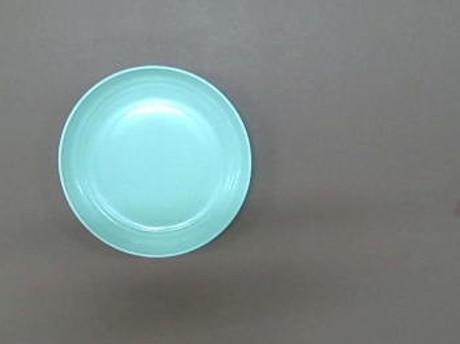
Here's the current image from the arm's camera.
**i wonder if the green plate is wider than 10 cm
(1) No (2) Yes**
(2) Yes

